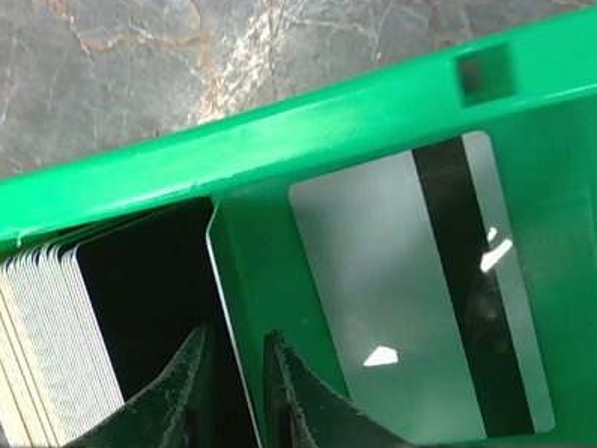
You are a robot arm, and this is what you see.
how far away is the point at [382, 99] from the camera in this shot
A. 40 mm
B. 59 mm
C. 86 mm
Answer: C.
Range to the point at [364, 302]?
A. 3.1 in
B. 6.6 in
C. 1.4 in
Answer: B.
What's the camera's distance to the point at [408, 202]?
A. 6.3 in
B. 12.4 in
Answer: A.
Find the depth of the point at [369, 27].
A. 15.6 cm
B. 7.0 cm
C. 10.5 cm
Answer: A.
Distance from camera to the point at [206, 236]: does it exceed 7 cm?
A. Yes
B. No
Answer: A.
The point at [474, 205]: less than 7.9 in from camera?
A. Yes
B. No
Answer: A.
